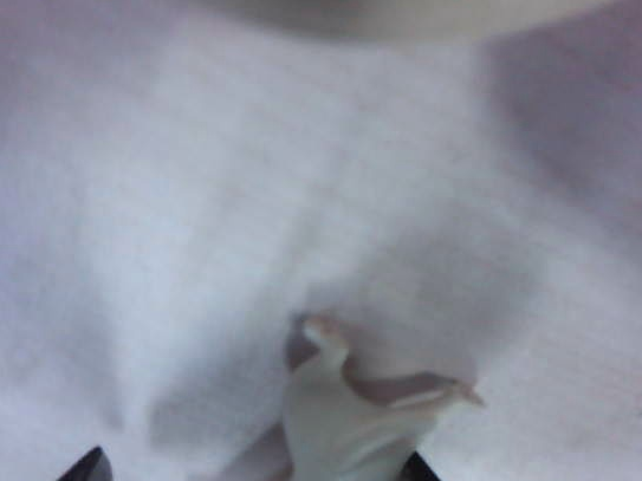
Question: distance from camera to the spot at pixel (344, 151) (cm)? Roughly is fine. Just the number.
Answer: 9

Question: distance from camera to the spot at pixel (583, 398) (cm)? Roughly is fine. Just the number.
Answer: 11

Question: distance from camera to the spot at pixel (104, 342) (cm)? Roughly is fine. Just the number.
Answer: 10

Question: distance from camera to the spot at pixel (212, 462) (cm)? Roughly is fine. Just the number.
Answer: 11

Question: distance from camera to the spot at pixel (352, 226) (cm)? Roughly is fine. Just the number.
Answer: 10

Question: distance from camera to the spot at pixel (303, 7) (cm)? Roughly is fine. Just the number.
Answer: 8

